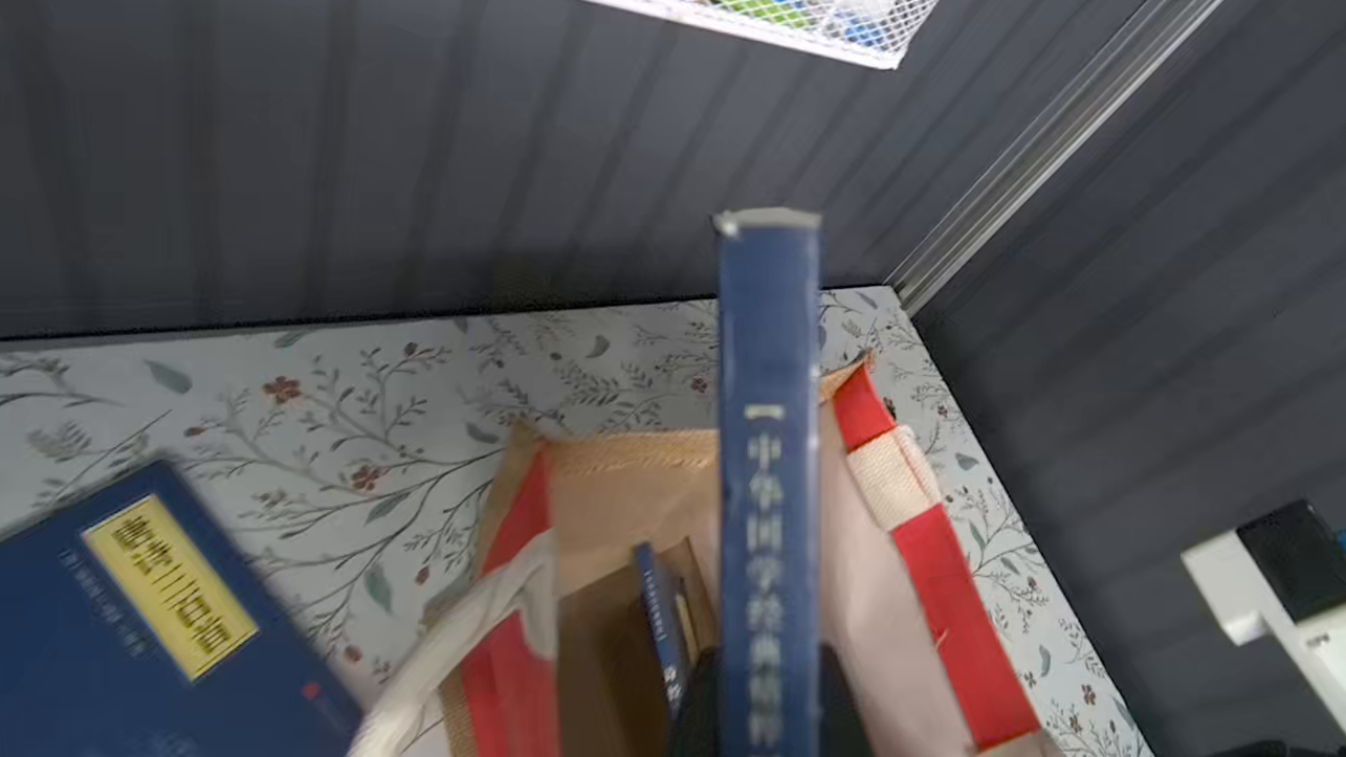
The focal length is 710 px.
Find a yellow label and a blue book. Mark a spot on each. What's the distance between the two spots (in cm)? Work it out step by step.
Yellow label: pixel (144, 548), depth ≈ 36.3 cm
Blue book: pixel (765, 238), depth ≈ 5.9 cm
Difference across the image ≈ 34.4 cm
Depth difference = 36.3 - 5.9 = 30.4 cm
Straight-line distance = sqrt(difference across the image^2 + depth difference^2) = sqrt(34.4^2 + 30.4^2) = 45.9 cm
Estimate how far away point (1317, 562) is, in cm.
22.1
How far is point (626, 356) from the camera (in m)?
0.59
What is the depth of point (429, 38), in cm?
36.9
